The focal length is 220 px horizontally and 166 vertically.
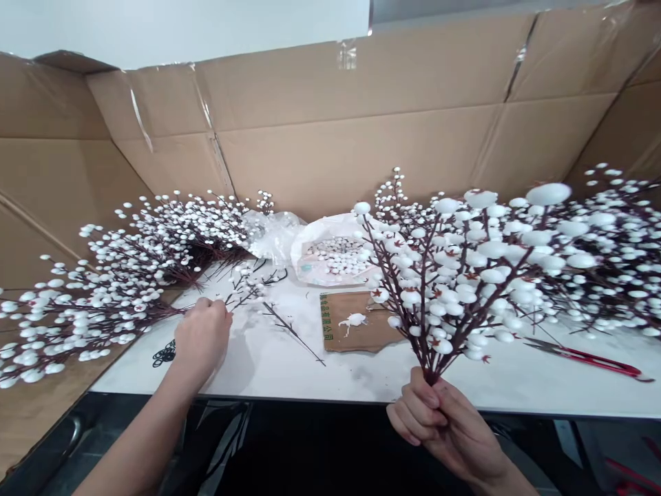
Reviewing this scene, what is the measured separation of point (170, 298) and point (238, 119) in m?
0.603

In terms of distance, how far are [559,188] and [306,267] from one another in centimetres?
45.4

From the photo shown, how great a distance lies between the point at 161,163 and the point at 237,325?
2.153 ft

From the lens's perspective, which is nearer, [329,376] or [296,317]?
[329,376]

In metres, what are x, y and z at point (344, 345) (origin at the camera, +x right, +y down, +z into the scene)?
(0.020, 0.206, 0.351)

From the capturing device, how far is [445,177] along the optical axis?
2.135 ft

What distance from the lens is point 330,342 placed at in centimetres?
35.6

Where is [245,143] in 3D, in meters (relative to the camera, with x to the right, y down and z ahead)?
(-0.238, -0.386, 0.569)

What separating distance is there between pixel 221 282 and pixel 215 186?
39.8 cm

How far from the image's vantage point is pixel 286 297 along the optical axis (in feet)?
1.522

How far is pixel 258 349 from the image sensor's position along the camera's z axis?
1.112ft

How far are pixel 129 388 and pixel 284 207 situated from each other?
0.619 metres

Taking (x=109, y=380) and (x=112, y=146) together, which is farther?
(x=112, y=146)

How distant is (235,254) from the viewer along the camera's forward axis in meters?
0.642

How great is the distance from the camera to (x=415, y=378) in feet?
0.760

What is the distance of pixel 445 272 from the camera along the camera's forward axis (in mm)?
201

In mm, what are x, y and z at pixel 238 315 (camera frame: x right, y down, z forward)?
(-187, 180, 415)

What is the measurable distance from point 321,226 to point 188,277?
356 mm

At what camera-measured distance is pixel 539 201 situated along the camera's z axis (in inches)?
5.22

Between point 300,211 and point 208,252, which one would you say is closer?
point 208,252

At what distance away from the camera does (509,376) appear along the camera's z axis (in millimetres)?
330
